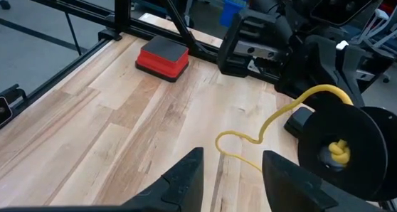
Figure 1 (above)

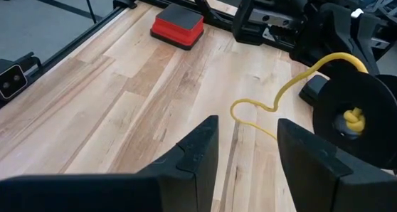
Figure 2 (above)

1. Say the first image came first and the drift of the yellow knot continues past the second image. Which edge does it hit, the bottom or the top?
the top
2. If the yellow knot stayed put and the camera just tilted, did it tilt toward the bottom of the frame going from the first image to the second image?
yes
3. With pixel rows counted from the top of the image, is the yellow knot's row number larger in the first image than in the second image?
yes
